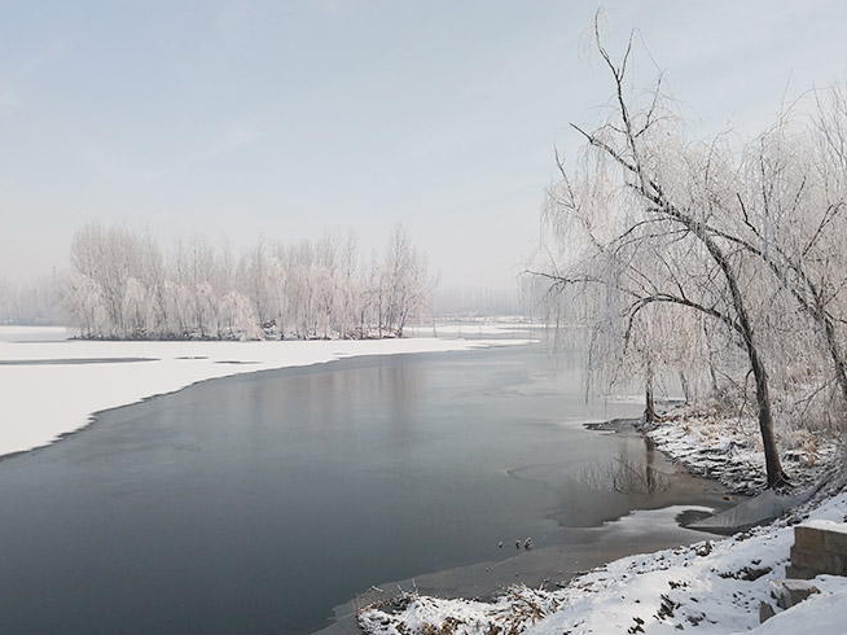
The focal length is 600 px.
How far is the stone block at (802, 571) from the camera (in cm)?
428.1
